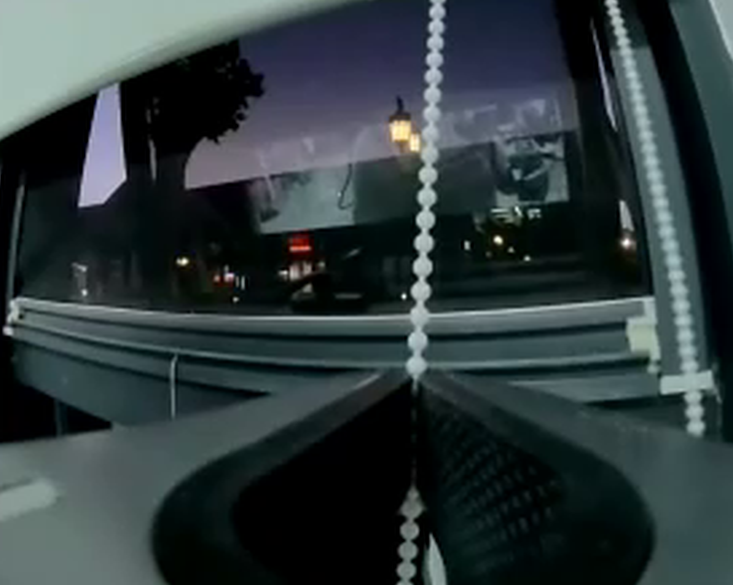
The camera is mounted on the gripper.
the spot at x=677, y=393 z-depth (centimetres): 21.6
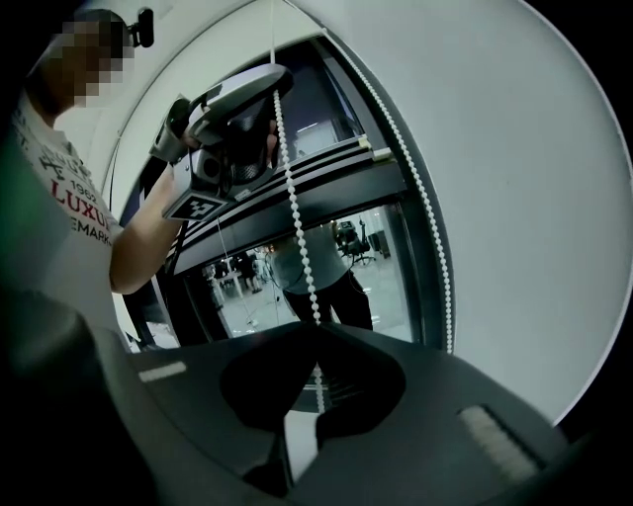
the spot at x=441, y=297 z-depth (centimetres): 23.9
